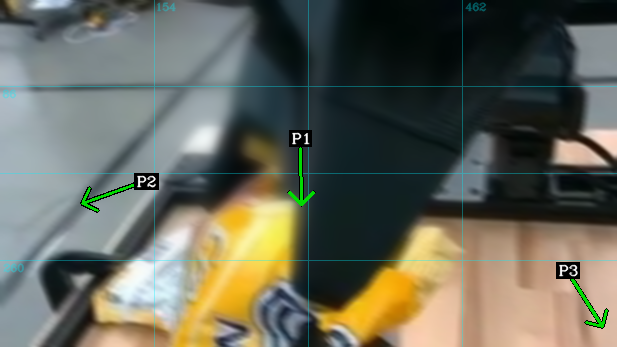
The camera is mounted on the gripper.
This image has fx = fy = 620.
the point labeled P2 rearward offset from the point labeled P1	2.52 meters.
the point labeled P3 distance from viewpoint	0.47 meters.
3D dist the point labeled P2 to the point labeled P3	2.48 meters.
